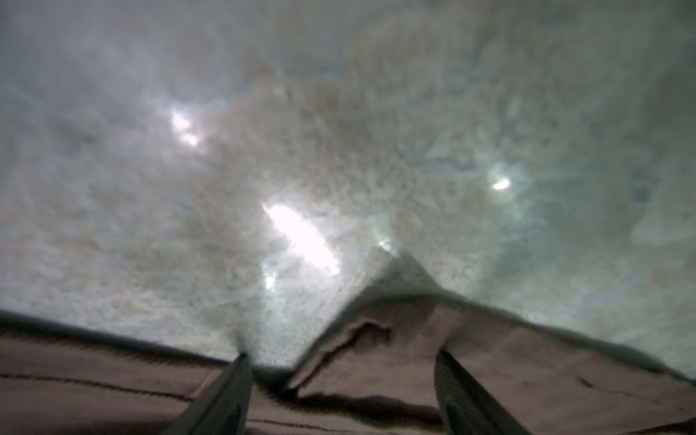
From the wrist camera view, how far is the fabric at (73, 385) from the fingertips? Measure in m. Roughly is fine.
0.10 m

